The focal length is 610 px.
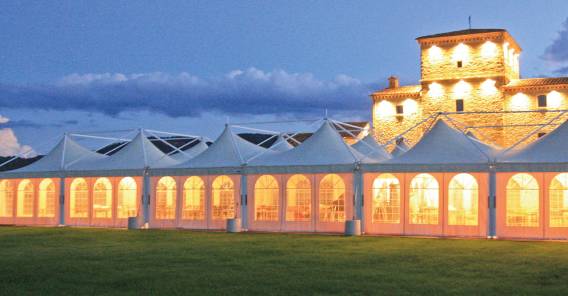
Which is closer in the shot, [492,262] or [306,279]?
[306,279]

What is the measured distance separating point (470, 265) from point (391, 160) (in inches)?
260

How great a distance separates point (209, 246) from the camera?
48.5ft

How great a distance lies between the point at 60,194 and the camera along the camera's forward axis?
22352mm

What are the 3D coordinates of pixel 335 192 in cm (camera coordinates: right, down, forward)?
(155, 133, 1807)

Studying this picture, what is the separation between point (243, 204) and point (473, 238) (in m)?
7.12

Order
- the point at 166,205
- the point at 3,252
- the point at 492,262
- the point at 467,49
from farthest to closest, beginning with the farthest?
the point at 467,49 > the point at 166,205 > the point at 3,252 > the point at 492,262

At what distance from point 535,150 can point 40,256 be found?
12.5m

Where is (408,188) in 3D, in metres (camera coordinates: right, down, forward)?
(3.52, 1.15, 17.00)

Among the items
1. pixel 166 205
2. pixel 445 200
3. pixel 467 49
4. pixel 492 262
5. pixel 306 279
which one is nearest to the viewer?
pixel 306 279

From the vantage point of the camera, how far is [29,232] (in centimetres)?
1989

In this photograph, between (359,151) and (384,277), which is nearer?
(384,277)

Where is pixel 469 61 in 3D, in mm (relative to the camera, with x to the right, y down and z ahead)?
(10962, -5090, 35396)

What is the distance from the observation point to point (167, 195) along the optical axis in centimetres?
2128

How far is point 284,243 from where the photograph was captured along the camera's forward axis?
15.4m

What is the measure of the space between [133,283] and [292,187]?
372 inches

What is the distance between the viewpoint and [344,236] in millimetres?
17127

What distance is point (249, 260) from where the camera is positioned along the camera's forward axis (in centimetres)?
1199

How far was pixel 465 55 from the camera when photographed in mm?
35522

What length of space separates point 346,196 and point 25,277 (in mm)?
9747

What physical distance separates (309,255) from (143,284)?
4384mm

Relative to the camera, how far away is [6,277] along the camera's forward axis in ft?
33.6

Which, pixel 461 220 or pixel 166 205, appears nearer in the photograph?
pixel 461 220
